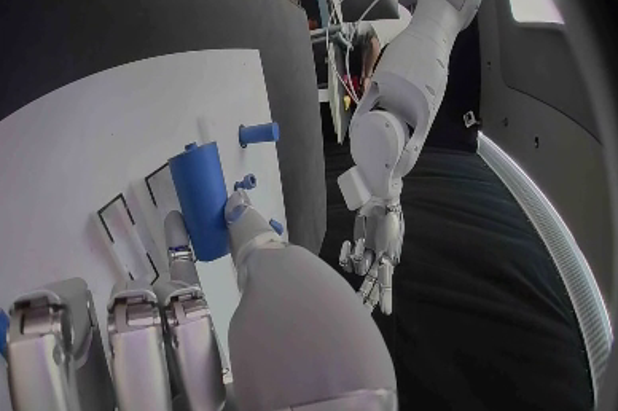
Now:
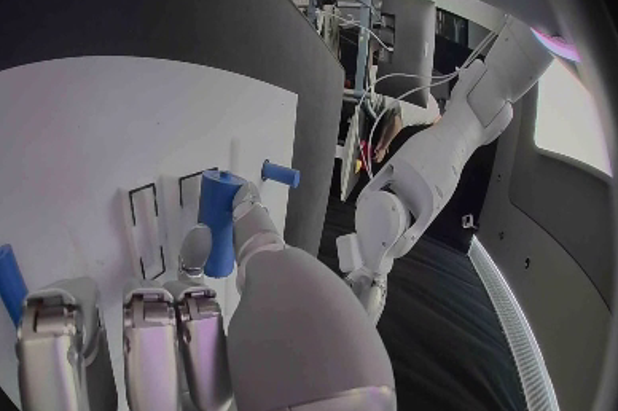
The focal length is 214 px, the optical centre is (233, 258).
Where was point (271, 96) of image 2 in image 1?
[230, 61]
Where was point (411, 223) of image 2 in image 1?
[411, 134]
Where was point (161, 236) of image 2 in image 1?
[146, 243]
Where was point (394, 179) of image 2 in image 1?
[381, 95]
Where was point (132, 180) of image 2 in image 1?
[102, 200]
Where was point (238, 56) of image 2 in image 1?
[181, 36]
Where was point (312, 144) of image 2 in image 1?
[290, 94]
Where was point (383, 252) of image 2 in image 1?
[388, 174]
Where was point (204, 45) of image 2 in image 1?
[141, 40]
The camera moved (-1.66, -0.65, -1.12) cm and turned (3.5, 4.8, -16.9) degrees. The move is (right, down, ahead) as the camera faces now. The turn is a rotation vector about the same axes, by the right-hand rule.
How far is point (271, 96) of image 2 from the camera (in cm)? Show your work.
Match in image 1: (230, 61)
Lens distortion: too large to triangulate
Depth by eye: about 22.9 cm
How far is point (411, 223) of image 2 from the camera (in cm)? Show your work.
Match in image 1: (411, 134)
Lens distortion: too large to triangulate
Depth by eye: about 28.1 cm
